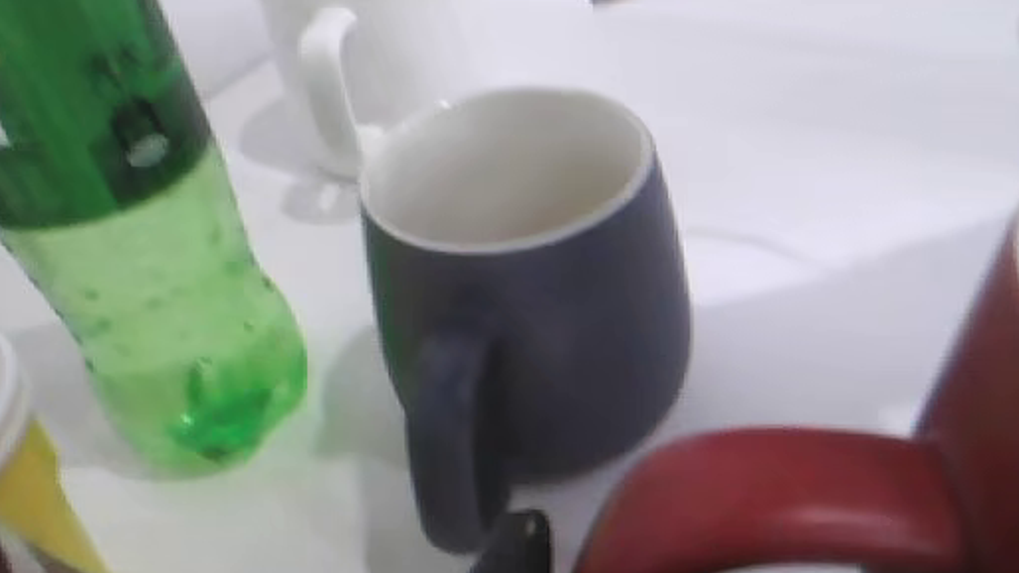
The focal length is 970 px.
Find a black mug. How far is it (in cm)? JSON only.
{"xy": [528, 258], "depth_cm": 22.0}
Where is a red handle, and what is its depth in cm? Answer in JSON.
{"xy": [716, 504], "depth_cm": 8.1}
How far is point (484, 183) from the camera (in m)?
0.28
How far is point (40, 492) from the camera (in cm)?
21.4
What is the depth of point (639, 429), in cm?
26.2
